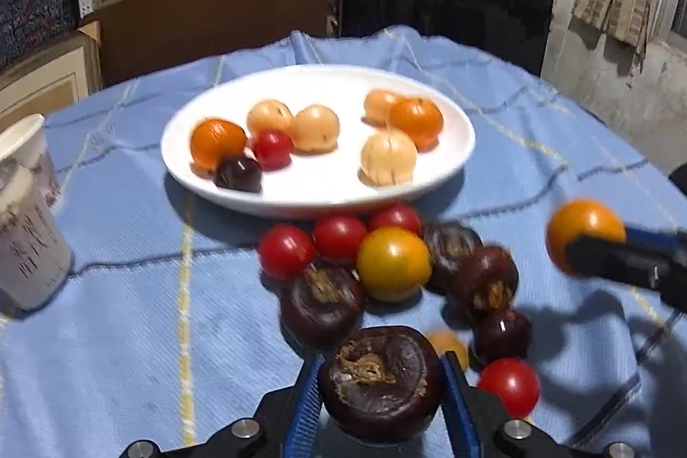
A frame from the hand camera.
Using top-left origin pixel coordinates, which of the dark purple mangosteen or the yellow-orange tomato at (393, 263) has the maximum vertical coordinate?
the dark purple mangosteen
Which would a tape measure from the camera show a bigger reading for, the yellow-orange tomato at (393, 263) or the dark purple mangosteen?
the yellow-orange tomato
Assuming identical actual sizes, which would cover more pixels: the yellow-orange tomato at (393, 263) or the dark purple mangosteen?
the dark purple mangosteen
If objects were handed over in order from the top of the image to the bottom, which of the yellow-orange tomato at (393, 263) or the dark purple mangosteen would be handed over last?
the dark purple mangosteen
